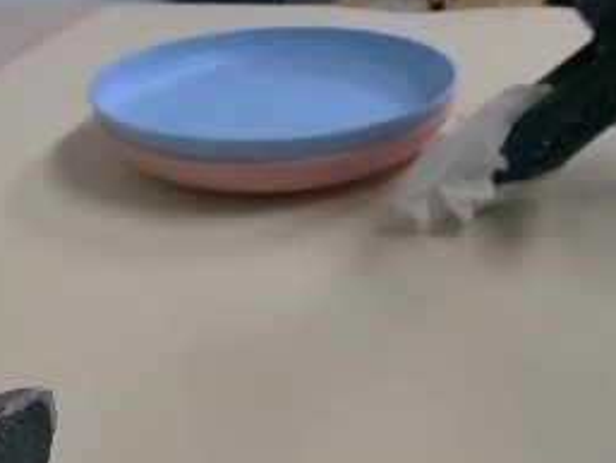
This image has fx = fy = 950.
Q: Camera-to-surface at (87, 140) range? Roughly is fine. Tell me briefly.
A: 53 centimeters, roughly.
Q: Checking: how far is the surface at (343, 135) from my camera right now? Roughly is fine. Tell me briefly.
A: Maybe 43 centimeters.
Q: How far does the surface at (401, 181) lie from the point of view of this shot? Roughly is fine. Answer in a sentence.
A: The camera is 45 centimeters from the surface at (401, 181).
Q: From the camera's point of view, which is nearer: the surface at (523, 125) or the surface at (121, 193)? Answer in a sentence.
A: The closer one is the surface at (523, 125).
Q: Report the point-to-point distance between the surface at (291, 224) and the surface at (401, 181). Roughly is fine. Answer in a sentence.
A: They're about 6 centimeters apart.
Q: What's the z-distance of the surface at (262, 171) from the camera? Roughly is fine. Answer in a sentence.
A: Its depth is about 43 centimeters.
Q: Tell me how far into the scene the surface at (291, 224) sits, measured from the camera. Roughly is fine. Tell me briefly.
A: Depth: 42 centimeters.
